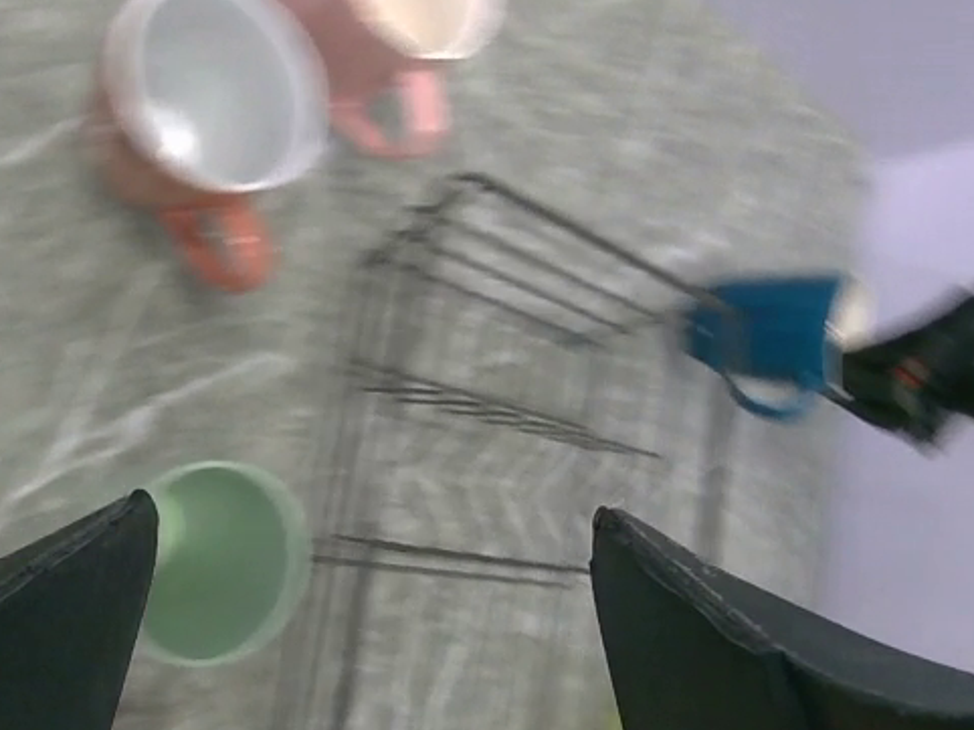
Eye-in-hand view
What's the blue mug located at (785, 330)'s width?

It measures about 11.7 centimeters.

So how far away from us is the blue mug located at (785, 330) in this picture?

I'd say 55.2 centimeters.

